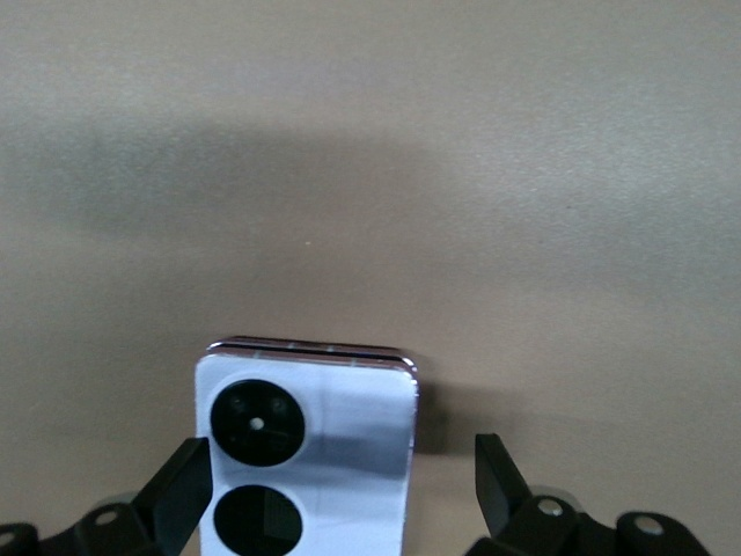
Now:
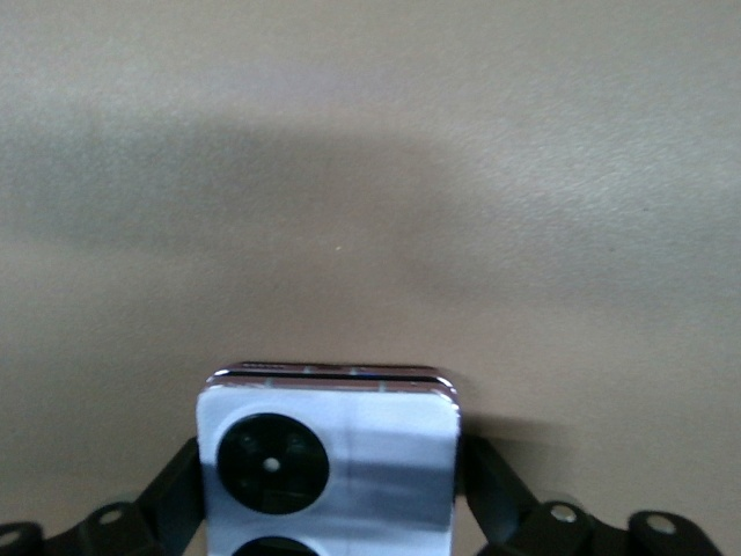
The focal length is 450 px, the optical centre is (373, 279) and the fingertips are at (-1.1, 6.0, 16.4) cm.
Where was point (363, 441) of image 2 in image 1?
[336, 406]
